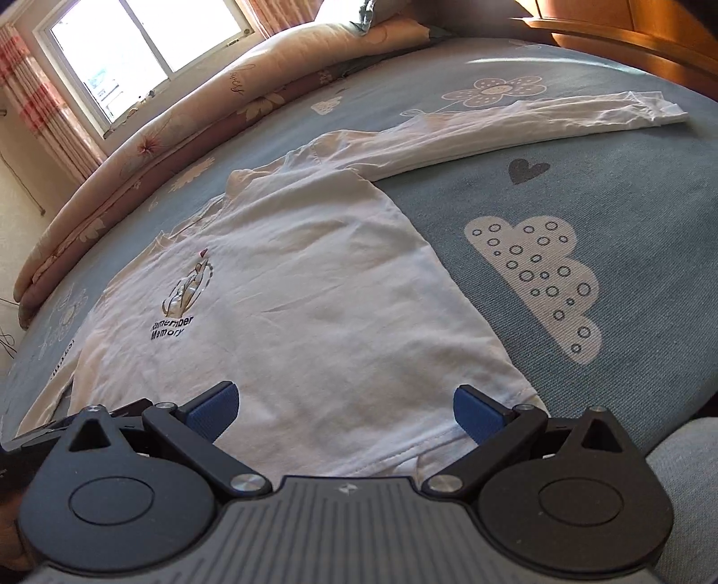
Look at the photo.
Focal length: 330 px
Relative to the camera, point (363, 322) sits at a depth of 0.215 metres.
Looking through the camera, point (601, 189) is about 0.193 metres away.
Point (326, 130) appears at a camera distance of 0.494 metres.
